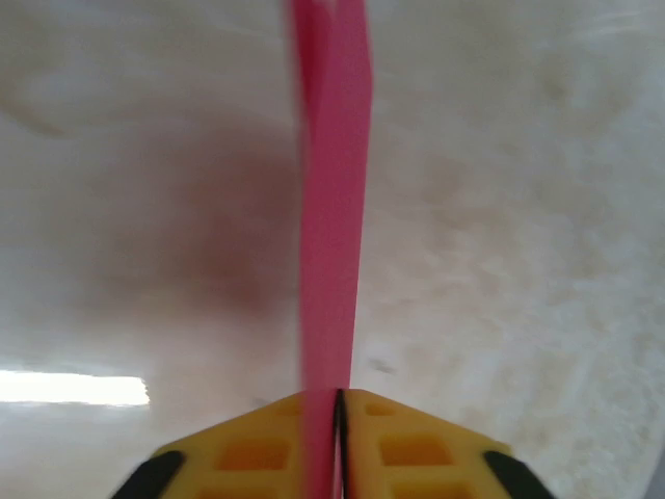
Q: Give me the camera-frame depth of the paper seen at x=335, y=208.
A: about 14.5 centimeters
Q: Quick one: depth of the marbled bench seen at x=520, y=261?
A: about 20.9 centimeters
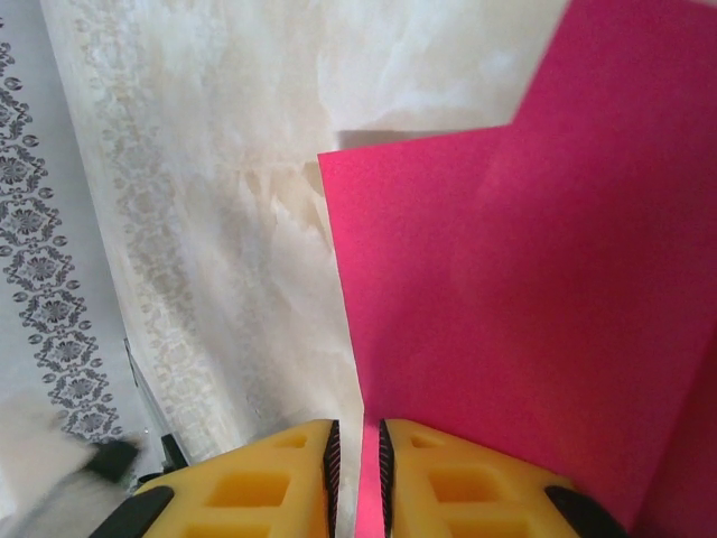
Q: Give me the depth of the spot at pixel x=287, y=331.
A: about 13.8 centimeters
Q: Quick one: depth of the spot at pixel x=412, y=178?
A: about 7.2 centimeters
